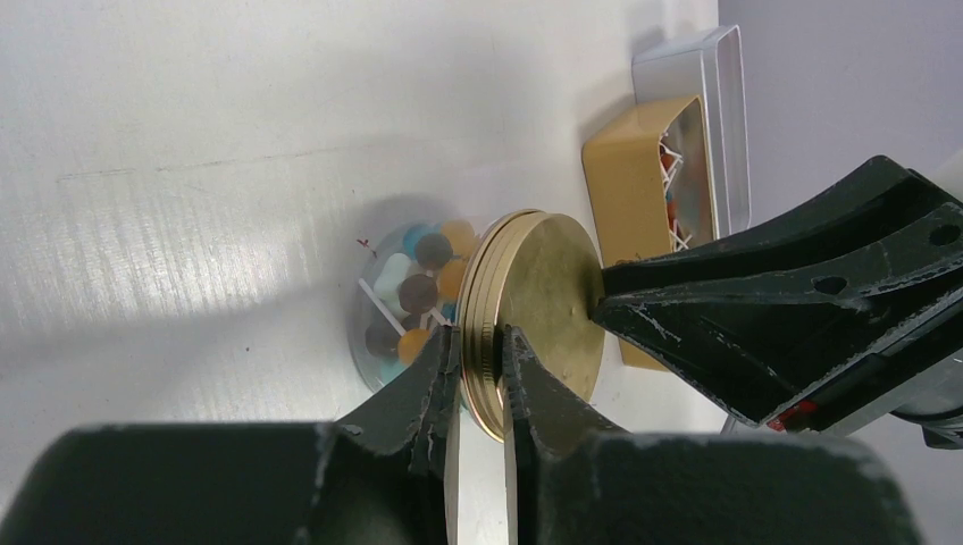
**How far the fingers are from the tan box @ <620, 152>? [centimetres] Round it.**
18 cm

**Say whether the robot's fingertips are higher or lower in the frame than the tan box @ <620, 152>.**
lower

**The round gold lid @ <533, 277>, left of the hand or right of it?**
right

